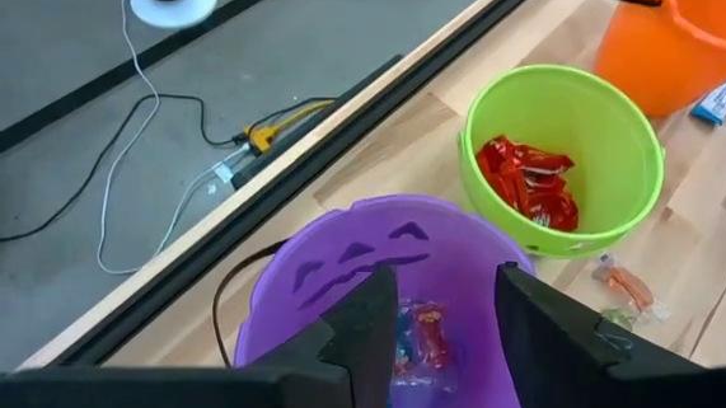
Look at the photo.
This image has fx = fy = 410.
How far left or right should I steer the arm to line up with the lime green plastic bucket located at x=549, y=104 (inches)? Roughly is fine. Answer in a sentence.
Measured left/right from the fingertips, the lime green plastic bucket located at x=549, y=104 sits 4 in to the right.

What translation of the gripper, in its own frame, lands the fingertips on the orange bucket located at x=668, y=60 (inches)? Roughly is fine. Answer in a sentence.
The hand-frame displacement from the fingertips to the orange bucket located at x=668, y=60 is 9 in to the right, 2 in up and 12 in forward.

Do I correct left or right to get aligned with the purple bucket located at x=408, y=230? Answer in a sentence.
With the gripper as reference, the purple bucket located at x=408, y=230 sits to the left.

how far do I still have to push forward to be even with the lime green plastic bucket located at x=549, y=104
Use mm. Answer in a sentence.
The approach-axis offset between the TCP and the lime green plastic bucket located at x=549, y=104 is 266 mm.

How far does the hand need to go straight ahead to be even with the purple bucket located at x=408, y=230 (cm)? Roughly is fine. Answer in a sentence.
Only counting the approach direction, the purple bucket located at x=408, y=230 is forward of the fingertip plane by 16 cm.

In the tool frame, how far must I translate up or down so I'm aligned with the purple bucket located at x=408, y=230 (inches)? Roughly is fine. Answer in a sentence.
In gripper coordinates, the vertical correction needed to align with the purple bucket located at x=408, y=230 is 2 in down.

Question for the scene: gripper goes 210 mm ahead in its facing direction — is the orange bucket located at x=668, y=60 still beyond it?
Yes.

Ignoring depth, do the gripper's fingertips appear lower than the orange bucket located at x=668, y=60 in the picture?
Yes.

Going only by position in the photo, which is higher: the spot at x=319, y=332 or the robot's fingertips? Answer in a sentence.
The robot's fingertips are higher in the photo.

